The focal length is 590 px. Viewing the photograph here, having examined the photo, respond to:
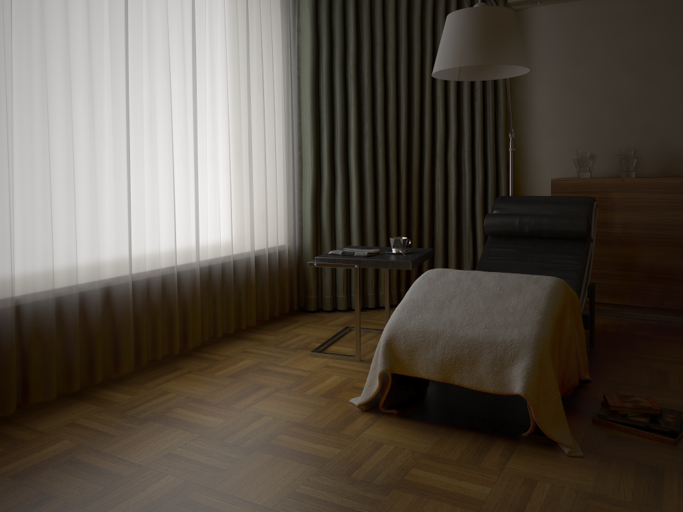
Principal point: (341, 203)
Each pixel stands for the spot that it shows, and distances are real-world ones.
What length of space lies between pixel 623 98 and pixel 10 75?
12.3 feet

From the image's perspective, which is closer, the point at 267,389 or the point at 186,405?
the point at 186,405

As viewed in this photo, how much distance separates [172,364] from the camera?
117 inches

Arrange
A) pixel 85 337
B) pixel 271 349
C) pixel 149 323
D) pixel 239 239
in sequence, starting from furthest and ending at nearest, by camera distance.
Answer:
pixel 239 239 → pixel 271 349 → pixel 149 323 → pixel 85 337

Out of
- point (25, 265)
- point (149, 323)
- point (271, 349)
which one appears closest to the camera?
point (25, 265)

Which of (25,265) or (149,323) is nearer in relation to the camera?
(25,265)

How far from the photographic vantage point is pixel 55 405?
96.7 inches

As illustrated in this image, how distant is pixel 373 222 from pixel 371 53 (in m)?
1.17

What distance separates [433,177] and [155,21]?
7.29 ft

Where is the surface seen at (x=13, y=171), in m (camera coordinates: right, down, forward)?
(-1.28, -0.12, 2.29)

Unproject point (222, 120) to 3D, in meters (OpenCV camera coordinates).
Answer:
(-0.68, -0.47, 3.34)

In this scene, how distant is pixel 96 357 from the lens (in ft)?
8.51

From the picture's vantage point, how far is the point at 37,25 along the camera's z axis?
2360 millimetres

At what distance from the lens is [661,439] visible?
2052 millimetres

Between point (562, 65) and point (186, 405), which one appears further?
point (562, 65)

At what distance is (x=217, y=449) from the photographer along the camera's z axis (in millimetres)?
2044

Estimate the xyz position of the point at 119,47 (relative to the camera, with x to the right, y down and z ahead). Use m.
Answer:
(-1.01, -0.71, 2.69)

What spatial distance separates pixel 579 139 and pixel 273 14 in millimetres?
2344

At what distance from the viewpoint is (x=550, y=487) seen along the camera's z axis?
177 centimetres

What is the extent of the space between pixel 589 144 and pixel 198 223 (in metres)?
2.82

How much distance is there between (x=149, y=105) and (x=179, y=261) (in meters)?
0.81

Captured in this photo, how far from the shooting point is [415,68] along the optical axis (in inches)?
163

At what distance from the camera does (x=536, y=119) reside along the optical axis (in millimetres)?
4417
